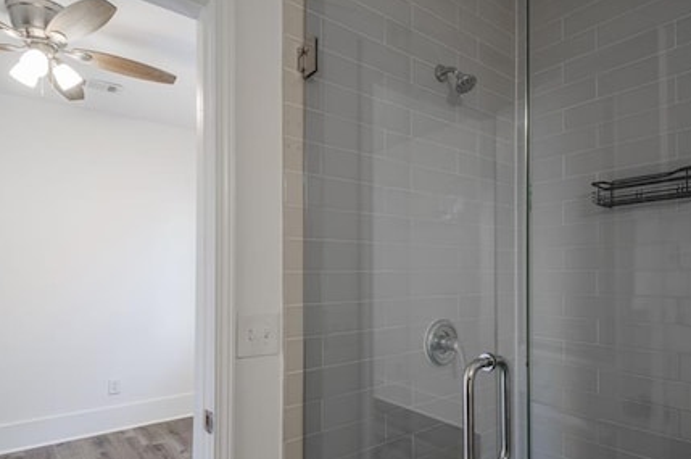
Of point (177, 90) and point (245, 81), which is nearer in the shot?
point (245, 81)

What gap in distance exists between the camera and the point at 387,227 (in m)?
1.45

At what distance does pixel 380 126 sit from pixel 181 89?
2357 millimetres

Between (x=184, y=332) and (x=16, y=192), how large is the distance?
1704 millimetres

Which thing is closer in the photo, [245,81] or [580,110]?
[245,81]

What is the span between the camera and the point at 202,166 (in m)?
1.32

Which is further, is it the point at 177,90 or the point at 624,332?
the point at 177,90

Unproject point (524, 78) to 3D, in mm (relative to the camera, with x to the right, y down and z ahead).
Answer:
(617, -512, 1573)

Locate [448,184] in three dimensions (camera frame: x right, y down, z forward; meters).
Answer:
(0.35, -0.15, 1.52)

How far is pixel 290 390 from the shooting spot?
1.34 meters

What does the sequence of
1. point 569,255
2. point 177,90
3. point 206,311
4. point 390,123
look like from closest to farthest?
point 206,311 → point 390,123 → point 569,255 → point 177,90

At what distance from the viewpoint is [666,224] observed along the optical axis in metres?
1.54

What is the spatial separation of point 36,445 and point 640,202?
4.19 m

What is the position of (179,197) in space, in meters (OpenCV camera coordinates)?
(-1.53, -0.28, 4.20)

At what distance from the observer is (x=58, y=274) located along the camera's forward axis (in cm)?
354

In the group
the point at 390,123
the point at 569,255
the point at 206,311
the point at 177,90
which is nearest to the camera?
the point at 206,311

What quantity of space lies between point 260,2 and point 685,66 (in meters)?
1.39

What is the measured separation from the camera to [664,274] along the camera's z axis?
1535mm

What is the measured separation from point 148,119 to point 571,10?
3383 mm

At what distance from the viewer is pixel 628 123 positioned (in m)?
1.67

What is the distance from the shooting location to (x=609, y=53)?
1.74m

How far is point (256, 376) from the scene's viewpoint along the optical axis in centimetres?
128

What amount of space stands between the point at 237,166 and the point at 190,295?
323cm
